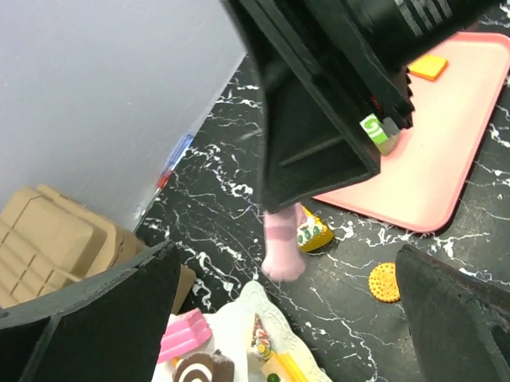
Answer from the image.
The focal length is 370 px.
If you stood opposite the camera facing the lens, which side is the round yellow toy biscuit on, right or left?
Left
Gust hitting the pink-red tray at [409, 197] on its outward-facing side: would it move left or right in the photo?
Left
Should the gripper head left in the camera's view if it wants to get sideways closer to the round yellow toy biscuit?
No
